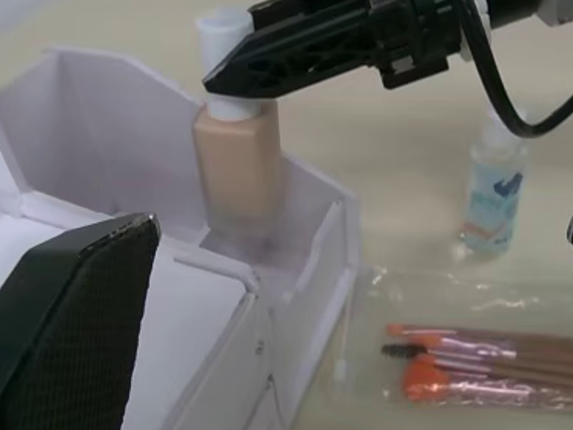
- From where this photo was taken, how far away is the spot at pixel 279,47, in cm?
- 23.2 centimeters.
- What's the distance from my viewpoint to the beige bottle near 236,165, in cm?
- 29.3 centimeters.
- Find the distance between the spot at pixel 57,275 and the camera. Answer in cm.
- 7.1 centimeters.
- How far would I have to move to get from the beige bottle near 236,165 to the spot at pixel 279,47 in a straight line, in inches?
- 3.0 inches.
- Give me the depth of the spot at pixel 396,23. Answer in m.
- 0.217 meters.
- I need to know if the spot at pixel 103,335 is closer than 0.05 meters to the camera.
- No.
